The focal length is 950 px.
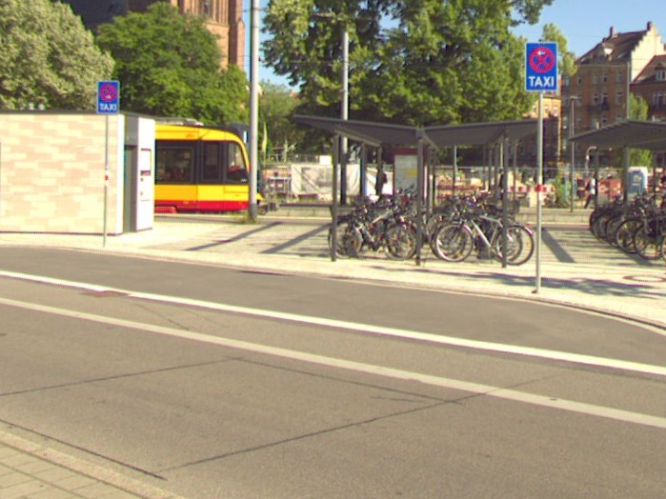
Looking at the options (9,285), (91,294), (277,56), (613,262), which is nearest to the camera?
(91,294)

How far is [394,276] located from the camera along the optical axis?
14669mm

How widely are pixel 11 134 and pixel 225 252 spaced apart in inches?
270

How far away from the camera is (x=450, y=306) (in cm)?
1127

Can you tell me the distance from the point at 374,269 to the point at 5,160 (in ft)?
35.3

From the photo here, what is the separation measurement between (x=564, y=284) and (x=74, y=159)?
12520mm

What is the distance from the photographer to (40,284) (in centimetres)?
1367

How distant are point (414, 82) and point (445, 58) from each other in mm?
4159

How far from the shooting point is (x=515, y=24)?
2373 inches

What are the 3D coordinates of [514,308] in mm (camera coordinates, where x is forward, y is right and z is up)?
(11246, 2137, -662)

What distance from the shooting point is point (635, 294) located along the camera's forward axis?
13.2 meters

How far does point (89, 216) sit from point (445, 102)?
3742 cm

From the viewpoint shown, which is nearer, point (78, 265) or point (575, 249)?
point (78, 265)

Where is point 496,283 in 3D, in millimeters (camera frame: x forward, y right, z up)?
(14030, 2410, -479)

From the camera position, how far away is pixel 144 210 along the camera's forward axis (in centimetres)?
2422

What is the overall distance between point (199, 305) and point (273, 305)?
89 cm

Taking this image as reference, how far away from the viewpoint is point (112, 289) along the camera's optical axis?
1317 cm

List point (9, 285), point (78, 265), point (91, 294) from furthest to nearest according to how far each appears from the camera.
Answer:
point (78, 265) > point (9, 285) > point (91, 294)

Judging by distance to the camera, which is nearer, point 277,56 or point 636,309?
point 636,309

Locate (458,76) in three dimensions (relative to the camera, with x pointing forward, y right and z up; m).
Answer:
(66.08, 8.88, 11.86)

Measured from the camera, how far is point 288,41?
6163 cm

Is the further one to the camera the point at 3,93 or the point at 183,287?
the point at 3,93

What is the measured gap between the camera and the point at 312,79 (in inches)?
2363
